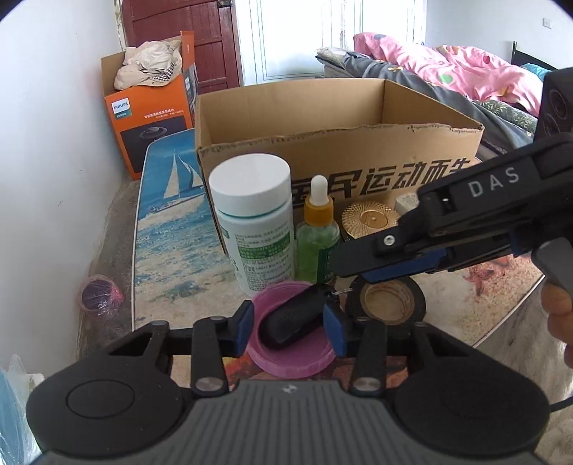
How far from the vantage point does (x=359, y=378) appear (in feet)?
0.204

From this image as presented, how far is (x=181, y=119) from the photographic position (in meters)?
1.115

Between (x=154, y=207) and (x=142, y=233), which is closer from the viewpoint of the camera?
(x=142, y=233)

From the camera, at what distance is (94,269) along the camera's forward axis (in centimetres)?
85.4

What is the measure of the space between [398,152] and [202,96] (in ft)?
0.870

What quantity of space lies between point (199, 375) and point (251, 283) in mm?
137

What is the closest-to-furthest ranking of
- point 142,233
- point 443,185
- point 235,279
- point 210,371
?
point 210,371 < point 443,185 < point 235,279 < point 142,233

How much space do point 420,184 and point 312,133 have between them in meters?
0.145

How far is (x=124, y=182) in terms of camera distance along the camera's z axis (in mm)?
1277

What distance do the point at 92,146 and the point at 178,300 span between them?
1.199 metres

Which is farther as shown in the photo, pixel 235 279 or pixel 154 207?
pixel 154 207

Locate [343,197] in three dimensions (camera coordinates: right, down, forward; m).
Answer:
(0.051, -0.043, 0.240)

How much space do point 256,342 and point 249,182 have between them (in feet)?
0.334

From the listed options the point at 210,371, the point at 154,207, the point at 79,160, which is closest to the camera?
the point at 210,371

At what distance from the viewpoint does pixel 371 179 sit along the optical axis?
0.764 ft

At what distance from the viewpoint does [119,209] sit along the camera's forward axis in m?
1.116

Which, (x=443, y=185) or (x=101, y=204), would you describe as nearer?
(x=443, y=185)

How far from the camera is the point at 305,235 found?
187mm

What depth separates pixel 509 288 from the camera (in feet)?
0.662

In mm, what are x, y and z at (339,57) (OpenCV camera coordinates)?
(226, -821, 944)

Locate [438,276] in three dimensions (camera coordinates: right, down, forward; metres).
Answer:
(0.141, 0.030, 0.222)

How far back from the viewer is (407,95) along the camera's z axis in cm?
32.9

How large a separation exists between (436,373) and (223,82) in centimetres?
213.4
